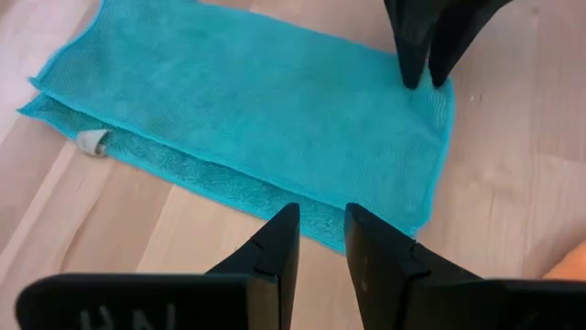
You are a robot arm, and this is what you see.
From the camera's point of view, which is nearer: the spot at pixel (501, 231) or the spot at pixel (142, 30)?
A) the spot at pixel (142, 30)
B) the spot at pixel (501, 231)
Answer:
B)
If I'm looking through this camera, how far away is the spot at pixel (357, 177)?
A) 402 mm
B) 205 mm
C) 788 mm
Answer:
B)
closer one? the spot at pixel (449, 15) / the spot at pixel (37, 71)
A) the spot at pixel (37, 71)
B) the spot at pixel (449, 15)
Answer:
B)
